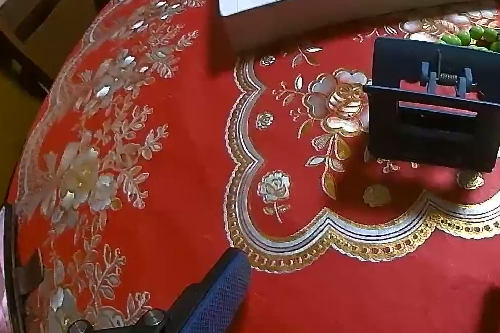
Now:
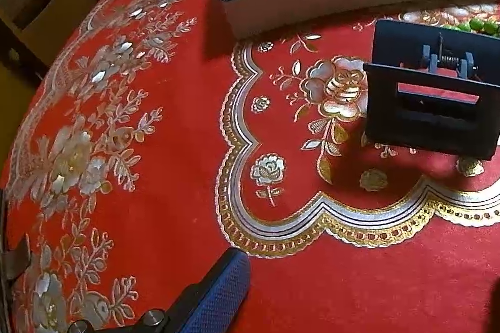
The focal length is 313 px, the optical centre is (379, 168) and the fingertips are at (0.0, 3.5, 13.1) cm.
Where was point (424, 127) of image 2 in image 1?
[425, 142]
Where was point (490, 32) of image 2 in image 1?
[489, 40]
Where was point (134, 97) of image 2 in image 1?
[140, 113]
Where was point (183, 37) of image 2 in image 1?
[185, 51]
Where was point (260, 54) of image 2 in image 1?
[263, 68]
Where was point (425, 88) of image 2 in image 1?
[424, 105]
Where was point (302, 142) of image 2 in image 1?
[306, 158]
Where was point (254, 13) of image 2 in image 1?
[254, 27]
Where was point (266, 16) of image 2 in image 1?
[267, 30]
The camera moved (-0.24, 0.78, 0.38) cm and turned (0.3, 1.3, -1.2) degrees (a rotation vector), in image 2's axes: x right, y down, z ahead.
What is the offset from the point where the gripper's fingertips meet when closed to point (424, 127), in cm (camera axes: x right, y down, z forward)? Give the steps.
Match in image 1: (425, 142)
Lens distortion: small
With the camera's turn undone = (425, 142) rotated by (-0.3, -1.3, 1.2) degrees = (418, 145)
Disparity in y = 145 - 127 = 18 px
Pixels from centre = 145 - 168 = -23 px
Depth = (focal length * move down - pixels from centre * move ahead) / disparity = (313 * 0.78 - (-23) * 0.38) / 18 = (244.14 - (-8.74)) / 18 = 252.88 / 18 = 14.0 cm
Right of the camera = (x - centre x) * depth / focal length = (424 - 379) * 14.0 / 313 = 2.0 cm
Down from the camera = (y - centre y) * depth / focal length = (127 - 168) * 14.0 / 313 = -1.8 cm
Offset = (right, down, depth) - fingertips = (2.0, -1.8, 14.0) - (0.0, 3.5, 13.1) = (2.0, -5.3, 0.9) cm
Is that point where the fingertips would close? no
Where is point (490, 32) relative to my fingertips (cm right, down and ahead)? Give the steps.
Match in image 1: (489, 40)
Lens distortion: too large to triangulate
Depth by eye: about 17.7 cm
Right of the camera: about 7.0 cm
Down from the camera: about -8.7 cm
Offset = (right, down, depth) - fingertips = (7.0, -8.7, 17.7) - (0.0, 3.5, 13.1) = (7.0, -12.2, 4.6) cm
Is that point where the fingertips would close? no
